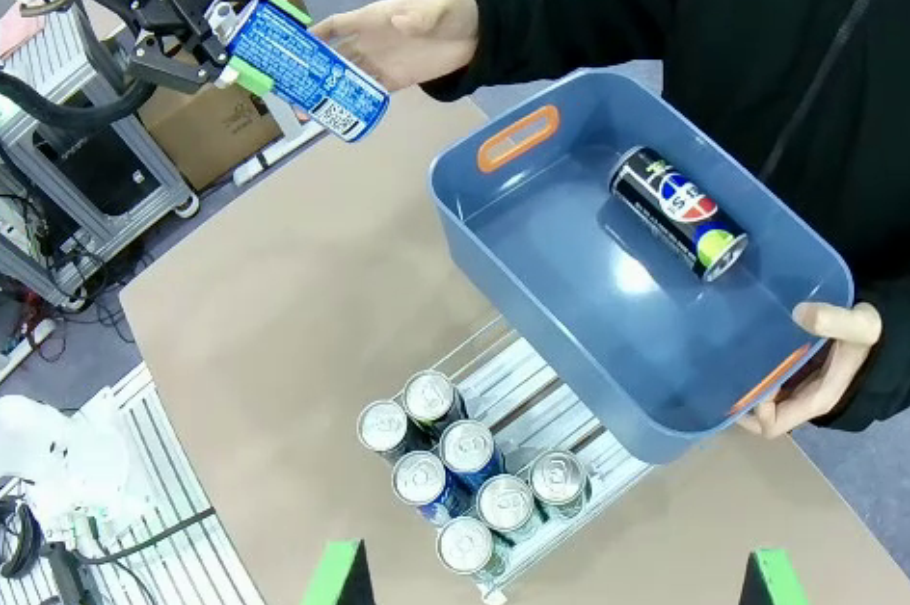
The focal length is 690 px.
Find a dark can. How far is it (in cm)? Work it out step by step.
Position in the image: (675, 209)
Endpoints: (623, 157), (732, 263)
Span in pixels = √((732 - 623)² + (263 - 157)²) = 152 px
Actual span ≈ 12.2 cm
Distance from the camera = focal length × actual span / span in pixels = 690 × 12.2 / 152 = 55.4 cm
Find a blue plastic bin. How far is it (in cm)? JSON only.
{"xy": [668, 353], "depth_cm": 53.0}
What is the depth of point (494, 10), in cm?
55.6
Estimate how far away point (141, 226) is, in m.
1.864
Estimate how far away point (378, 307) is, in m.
0.856
